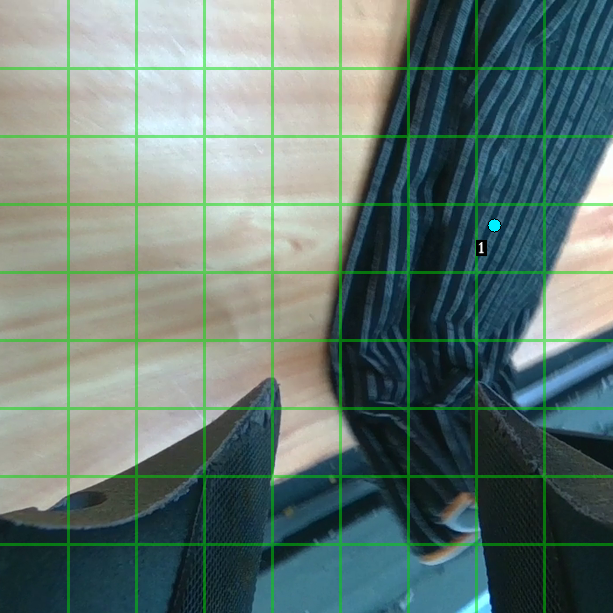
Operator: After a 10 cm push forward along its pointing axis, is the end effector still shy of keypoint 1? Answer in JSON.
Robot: {"answer": false}
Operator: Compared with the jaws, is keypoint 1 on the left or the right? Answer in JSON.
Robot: {"answer": "right"}
